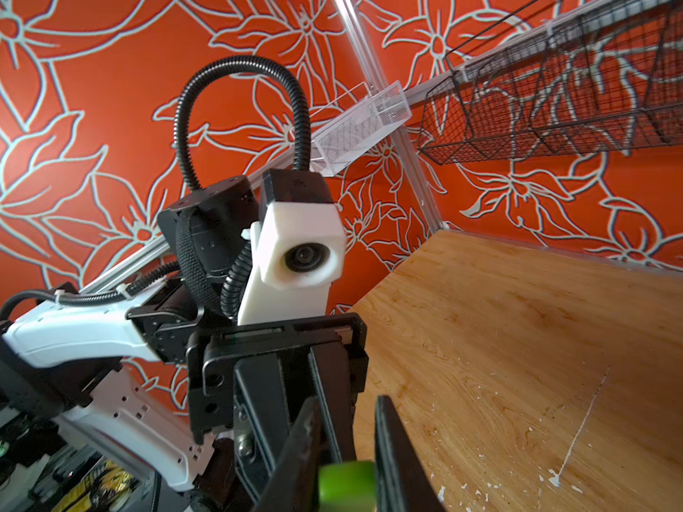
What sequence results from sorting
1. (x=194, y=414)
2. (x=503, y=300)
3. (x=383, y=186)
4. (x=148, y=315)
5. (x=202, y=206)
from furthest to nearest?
(x=383, y=186), (x=503, y=300), (x=148, y=315), (x=202, y=206), (x=194, y=414)

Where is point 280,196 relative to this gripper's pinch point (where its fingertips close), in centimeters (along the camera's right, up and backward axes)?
(-3.3, 7.6, -4.4)

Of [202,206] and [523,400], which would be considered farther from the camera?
[523,400]

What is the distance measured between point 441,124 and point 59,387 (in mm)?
813

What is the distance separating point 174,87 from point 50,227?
36.4cm

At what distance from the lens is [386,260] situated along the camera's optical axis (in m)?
0.927

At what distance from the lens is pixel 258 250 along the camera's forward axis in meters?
0.147

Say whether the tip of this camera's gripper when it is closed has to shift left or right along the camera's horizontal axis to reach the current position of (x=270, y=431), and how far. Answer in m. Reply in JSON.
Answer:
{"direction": "left", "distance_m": 0.036}

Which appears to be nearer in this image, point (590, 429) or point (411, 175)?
point (590, 429)

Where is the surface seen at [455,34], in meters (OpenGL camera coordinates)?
(0.219, 0.394, -0.531)

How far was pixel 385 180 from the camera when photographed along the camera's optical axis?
0.865 meters

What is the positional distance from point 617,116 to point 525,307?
315 mm

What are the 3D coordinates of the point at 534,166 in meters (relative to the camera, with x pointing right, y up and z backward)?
(0.396, 0.172, -0.570)

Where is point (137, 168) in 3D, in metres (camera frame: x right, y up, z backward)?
(-0.436, 0.176, -0.623)

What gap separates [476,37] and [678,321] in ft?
1.702

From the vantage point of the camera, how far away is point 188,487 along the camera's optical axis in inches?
17.56

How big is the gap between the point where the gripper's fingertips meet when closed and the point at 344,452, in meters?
0.048

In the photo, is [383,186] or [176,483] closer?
[176,483]

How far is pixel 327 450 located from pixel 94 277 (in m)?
0.725

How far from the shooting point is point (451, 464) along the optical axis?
1.342 ft

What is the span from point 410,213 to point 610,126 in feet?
1.788

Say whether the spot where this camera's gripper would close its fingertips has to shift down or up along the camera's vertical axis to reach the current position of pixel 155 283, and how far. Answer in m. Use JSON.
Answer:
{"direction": "up", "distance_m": 0.022}

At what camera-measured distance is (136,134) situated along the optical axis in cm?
60.9

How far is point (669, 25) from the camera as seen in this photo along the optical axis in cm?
31.4

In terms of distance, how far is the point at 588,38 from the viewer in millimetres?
377

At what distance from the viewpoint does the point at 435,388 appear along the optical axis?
50.8 centimetres

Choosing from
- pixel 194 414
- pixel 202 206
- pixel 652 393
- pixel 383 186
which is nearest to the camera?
pixel 194 414
